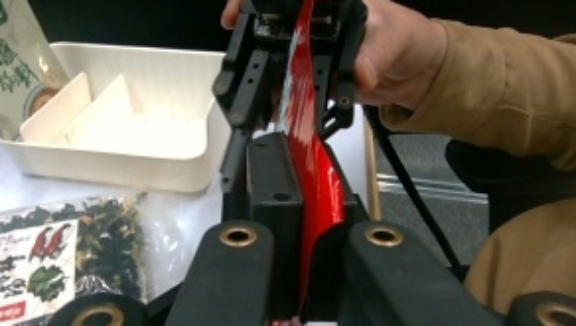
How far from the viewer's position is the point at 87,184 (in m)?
0.428

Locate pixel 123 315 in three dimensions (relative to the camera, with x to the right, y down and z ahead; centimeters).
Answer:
(-2.4, 2.2, 5.9)

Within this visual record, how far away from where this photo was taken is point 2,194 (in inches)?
16.26

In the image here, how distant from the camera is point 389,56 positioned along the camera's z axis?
0.927 feet

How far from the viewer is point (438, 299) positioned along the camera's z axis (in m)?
0.062

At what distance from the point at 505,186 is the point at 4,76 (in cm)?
51.5

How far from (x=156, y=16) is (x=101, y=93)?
52.4cm

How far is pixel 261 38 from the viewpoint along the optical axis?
24.9 centimetres

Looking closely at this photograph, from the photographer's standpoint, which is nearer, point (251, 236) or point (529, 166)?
point (251, 236)

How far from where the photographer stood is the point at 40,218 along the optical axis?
0.361 metres

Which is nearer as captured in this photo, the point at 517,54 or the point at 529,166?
the point at 517,54

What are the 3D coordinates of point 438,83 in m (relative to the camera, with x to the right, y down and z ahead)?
(0.116, -0.061, 0.345)

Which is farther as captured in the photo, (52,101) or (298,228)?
(52,101)

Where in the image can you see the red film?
(314, 166)

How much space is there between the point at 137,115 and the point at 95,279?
256mm

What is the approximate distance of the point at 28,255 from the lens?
32.1 cm

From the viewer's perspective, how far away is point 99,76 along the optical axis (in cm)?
49.2

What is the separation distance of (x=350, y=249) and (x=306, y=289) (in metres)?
0.017
